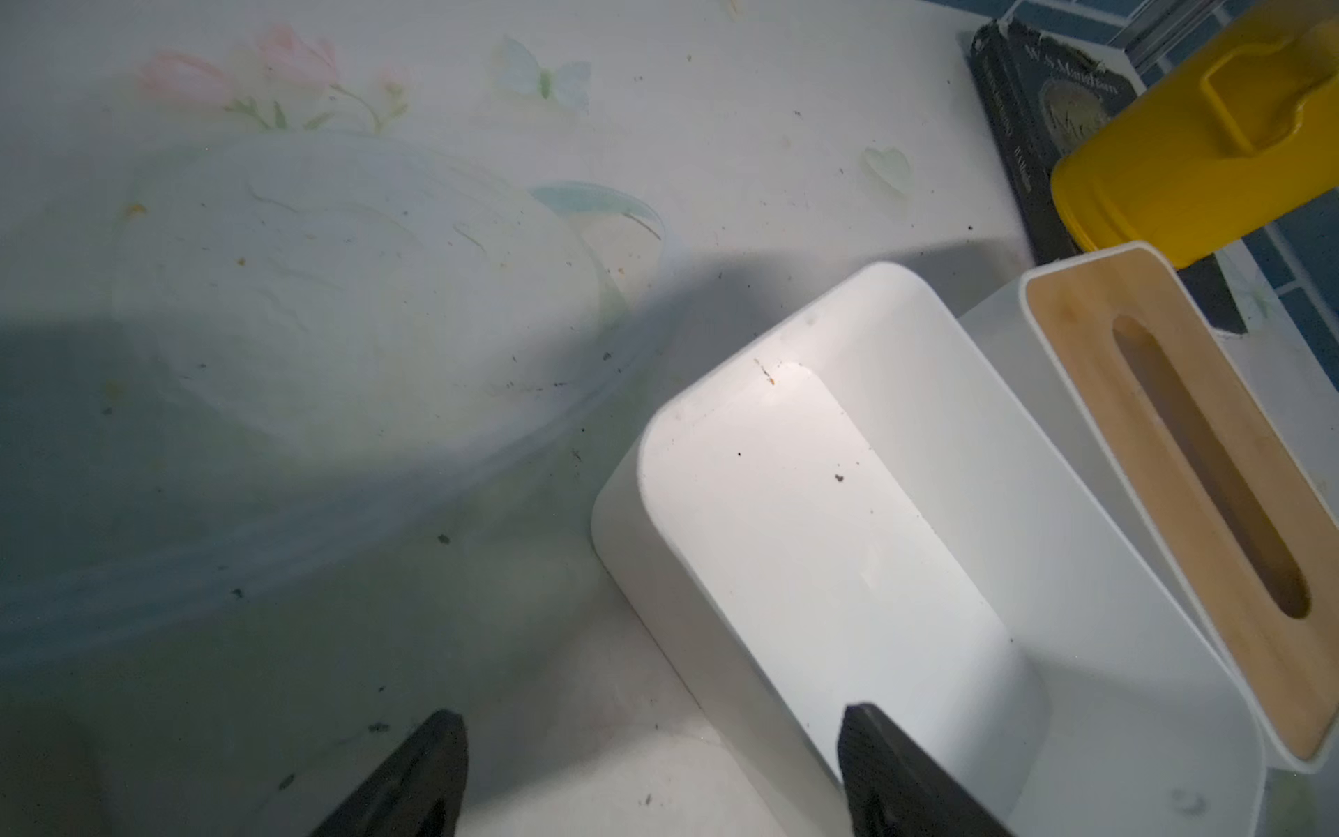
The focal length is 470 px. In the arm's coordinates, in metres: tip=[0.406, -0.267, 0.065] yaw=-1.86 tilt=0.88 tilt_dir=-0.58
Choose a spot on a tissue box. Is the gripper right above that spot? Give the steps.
Tissue box: at (1147, 454)
Where the gripper would land: (597, 690)
Offset right in the image ≈ 0.184 m
Offset up in the image ≈ 0.070 m
Image right, in the arm's axes = (cos(yaw), sin(yaw)) = (cos(-1.86), sin(-1.86)) = (-0.285, -0.958)
Image up, in the arm's axes = (-sin(yaw), cos(yaw)) = (0.958, -0.285)
Move = offset right * image right + offset up * image up = 0.184 * (-0.285, -0.958) + 0.070 * (0.958, -0.285) = (0.015, -0.196) m
Goal = tip + move = (0.406, -0.267) + (0.015, -0.196) = (0.421, -0.463) m
Length of the move = sqrt(0.015^2 + (-0.196)^2) = 0.197 m
Lined up (within 0.02 m)? 0.197 >= 0.02, so no
